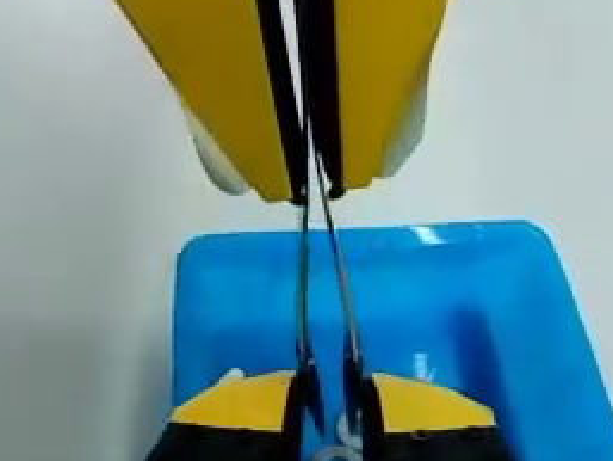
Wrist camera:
**Question:** What's the depth to the blue container @ (535, 309)?
[A] 160 mm [B] 293 mm
**Answer:** [A]

**Question:** Depth-wise, the surface at (471, 445) or the surface at (471, 209): which comes first?
[A] the surface at (471, 209) [B] the surface at (471, 445)
**Answer:** [B]

**Question:** Distance of the surface at (172, 180) relative to the blue container @ (535, 309)?
[A] 38 mm [B] 80 mm [C] 18 mm [D] 166 mm
**Answer:** [D]

**Question:** How far is the surface at (98, 223) located from the surface at (471, 209)?
[A] 340 mm [B] 173 mm
**Answer:** [B]

